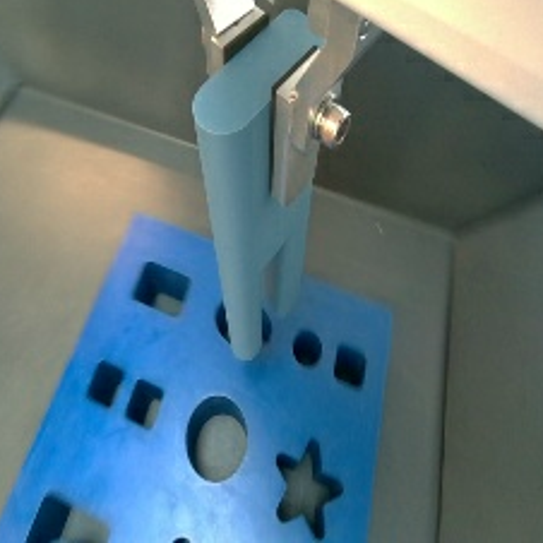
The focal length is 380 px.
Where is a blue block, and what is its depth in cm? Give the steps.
Location: (150, 335)
Opposite edges: (63, 376), (371, 492)
Span in pixels = sqrt((371 - 63)**2 + (492 - 376)**2) = 329 px
True span ~ 23.0 cm
Depth = focal length * true span / span in pixels = 380 * 23.0 / 329 = 26.6 cm
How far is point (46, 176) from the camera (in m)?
0.422
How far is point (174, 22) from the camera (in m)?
0.353
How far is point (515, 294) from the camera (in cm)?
30.5
